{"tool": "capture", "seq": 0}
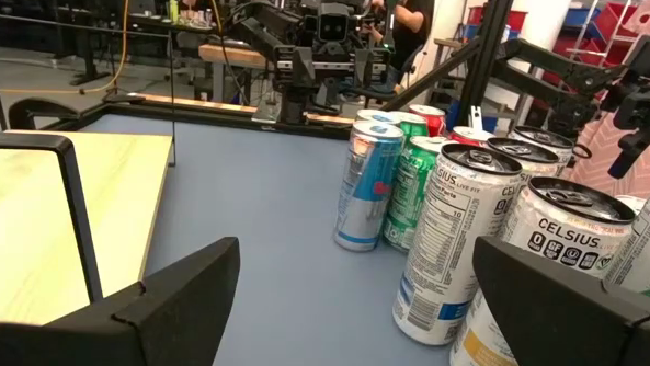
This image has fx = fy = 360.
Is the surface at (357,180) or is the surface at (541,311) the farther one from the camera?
The surface at (357,180)
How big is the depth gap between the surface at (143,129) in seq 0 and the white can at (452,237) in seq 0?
Around 41.0 cm
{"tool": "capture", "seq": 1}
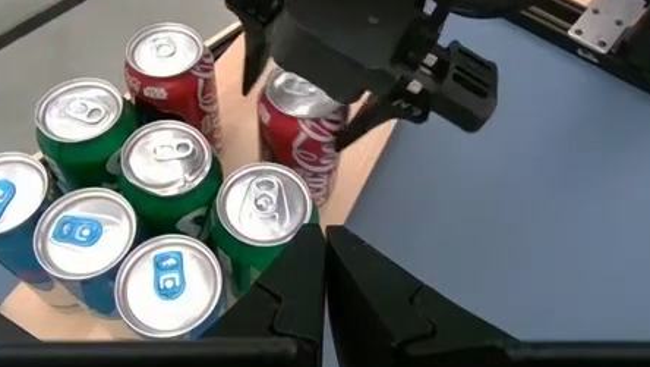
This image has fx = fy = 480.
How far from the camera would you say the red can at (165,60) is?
Around 32.5 cm
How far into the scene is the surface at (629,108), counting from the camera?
Around 57.5 cm
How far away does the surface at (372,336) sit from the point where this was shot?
Around 7.0 cm
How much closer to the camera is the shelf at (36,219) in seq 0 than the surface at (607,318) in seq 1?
16.5 cm
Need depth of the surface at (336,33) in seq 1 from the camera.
Around 20.0 cm
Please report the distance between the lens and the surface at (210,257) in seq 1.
Around 24.0 cm
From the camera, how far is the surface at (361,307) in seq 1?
Around 7.4 cm
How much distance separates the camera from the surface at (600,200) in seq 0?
Around 20.6 cm
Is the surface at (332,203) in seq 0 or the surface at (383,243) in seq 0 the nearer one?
The surface at (383,243) in seq 0
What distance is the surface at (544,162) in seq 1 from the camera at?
Around 52.2 cm
